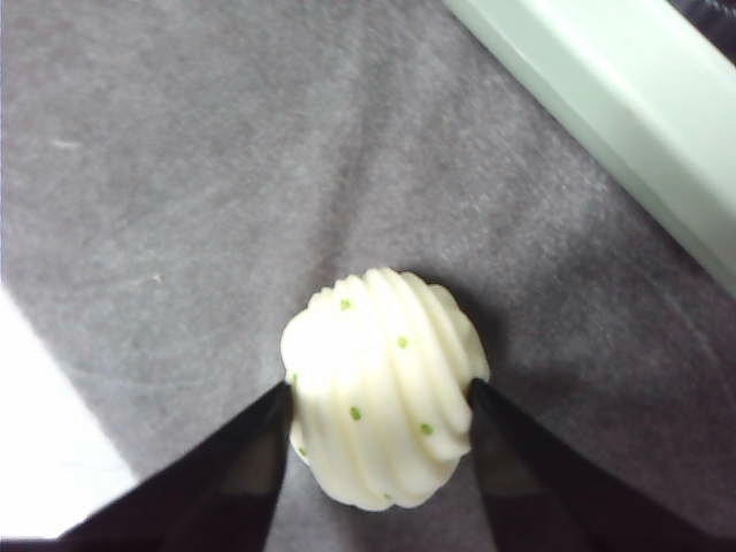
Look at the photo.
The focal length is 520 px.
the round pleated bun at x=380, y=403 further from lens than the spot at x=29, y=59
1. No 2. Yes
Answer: 1
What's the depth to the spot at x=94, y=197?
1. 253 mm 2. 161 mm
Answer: 2
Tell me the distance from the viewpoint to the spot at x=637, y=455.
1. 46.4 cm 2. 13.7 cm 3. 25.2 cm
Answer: 2
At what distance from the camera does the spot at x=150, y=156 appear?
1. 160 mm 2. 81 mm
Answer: 1
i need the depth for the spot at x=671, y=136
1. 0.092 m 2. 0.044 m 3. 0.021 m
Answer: 1
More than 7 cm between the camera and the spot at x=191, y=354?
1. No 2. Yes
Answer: 2
